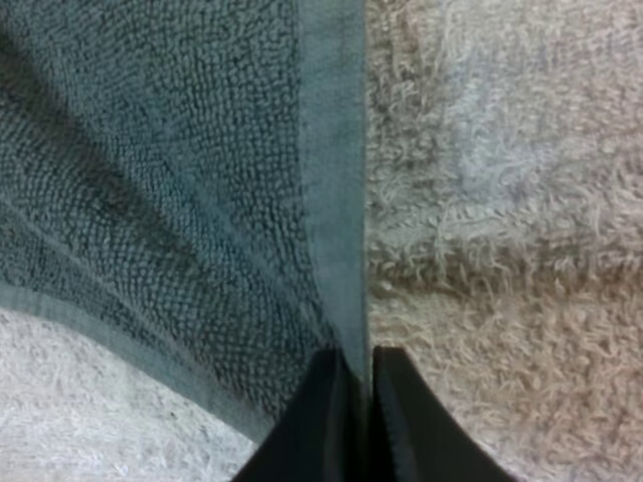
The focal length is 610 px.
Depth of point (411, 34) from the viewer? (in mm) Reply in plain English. Point (411, 34) is at a depth of 145 mm.
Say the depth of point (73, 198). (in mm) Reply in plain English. The photo places point (73, 198) at a depth of 149 mm.
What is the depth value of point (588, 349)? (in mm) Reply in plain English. Looking through the camera, point (588, 349) is about 141 mm away.
